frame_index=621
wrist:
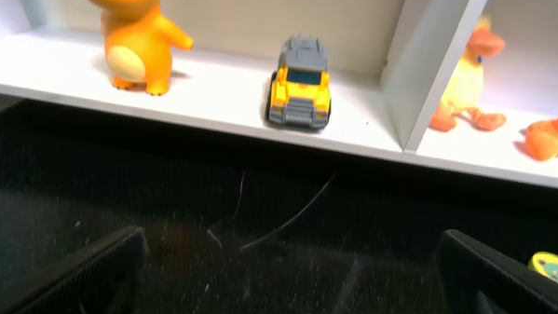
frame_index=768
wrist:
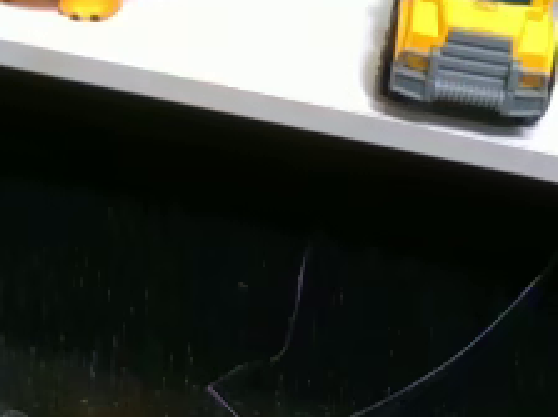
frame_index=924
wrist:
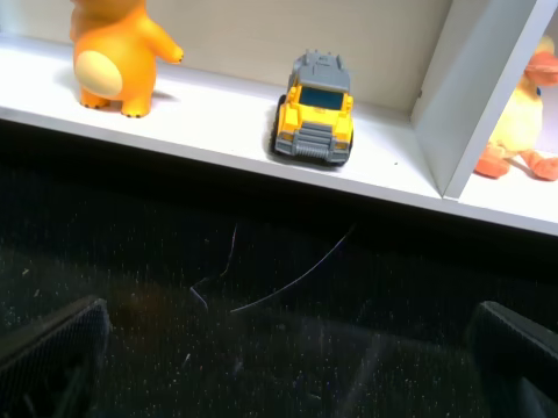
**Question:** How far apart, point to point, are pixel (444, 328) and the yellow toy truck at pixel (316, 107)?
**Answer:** 0.201 meters

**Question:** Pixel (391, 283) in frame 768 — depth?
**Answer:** 0.357 meters

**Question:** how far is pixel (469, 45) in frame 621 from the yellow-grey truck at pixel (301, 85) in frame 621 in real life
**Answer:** 0.189 meters

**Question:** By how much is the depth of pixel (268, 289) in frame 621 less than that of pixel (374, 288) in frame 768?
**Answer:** 0.095 meters

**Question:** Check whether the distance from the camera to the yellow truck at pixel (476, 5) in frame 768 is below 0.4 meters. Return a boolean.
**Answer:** True

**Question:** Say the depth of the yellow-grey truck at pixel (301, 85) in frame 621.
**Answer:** 0.281 meters

